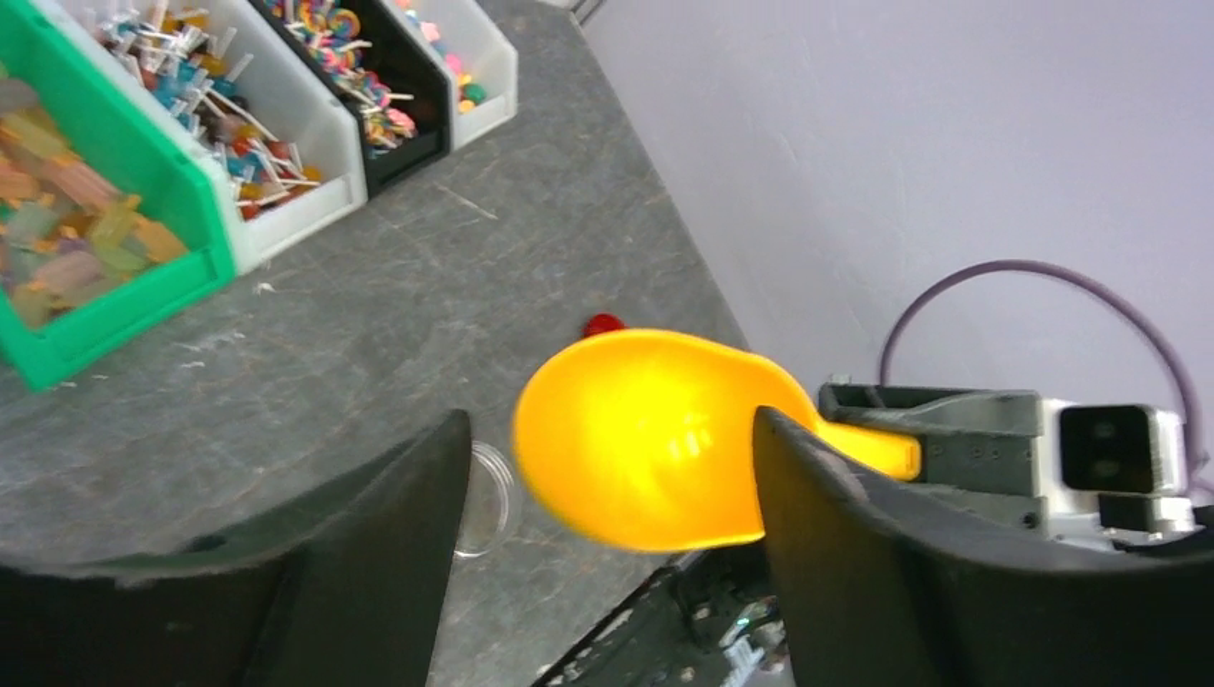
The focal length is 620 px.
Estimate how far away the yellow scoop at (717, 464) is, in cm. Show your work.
Real size ≈ 5.8 cm
Opposite edges: (717, 344), (717, 546)
Size in pixels = 546 - 344 = 202 px
Depth = focal length × real size / size in pixels = 620 × 5.8 / 202 = 17.8 cm
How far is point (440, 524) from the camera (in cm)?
11.8
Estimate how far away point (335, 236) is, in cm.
47.6
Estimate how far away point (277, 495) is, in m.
0.374
